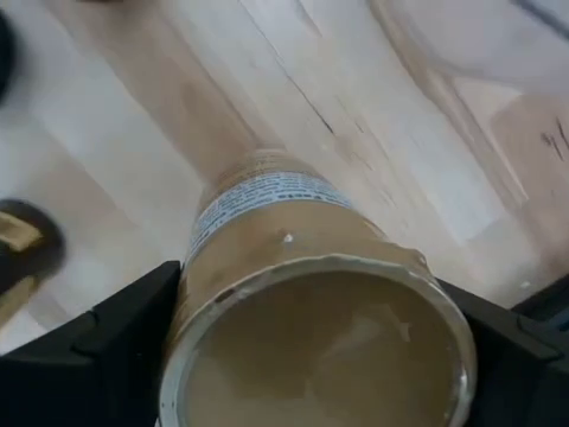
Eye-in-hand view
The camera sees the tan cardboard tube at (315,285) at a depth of 7.6 centimeters.
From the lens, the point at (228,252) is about 7.7 centimeters away.
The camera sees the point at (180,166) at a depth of 19.1 centimeters.
